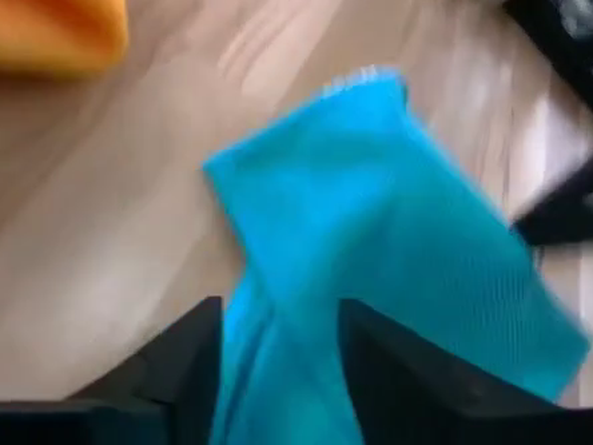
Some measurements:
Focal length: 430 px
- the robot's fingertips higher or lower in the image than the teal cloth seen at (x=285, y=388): higher
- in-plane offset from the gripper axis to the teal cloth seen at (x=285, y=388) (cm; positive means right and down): (0.1, 3.3)
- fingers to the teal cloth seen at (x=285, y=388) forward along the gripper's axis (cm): 1.6
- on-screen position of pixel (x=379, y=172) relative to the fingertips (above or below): above
